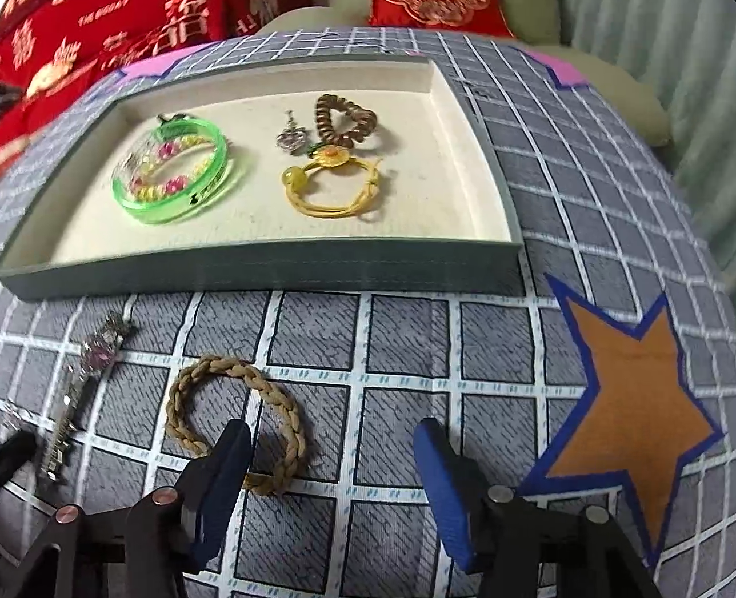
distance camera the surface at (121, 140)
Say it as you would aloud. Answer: two hundred thirty-seven millimetres
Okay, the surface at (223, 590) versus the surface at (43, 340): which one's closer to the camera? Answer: the surface at (223, 590)
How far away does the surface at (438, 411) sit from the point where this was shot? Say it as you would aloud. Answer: one hundred twenty-eight millimetres
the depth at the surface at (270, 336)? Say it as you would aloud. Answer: one hundred forty-three millimetres
